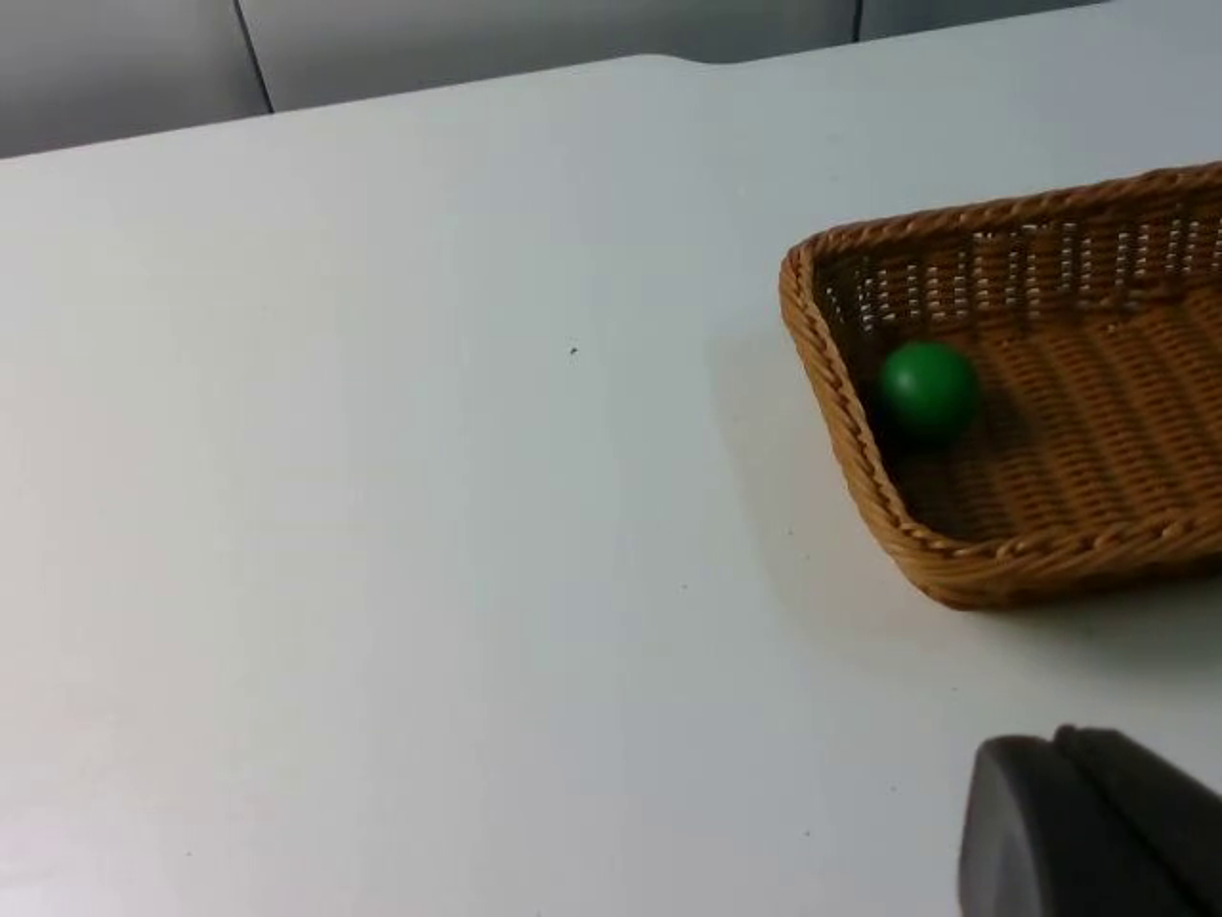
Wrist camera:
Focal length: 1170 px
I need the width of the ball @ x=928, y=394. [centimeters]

4.3 cm

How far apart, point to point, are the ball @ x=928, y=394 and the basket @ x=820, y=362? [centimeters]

5.1 cm

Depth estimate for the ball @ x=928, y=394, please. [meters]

0.488 m

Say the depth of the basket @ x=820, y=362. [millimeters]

475 mm

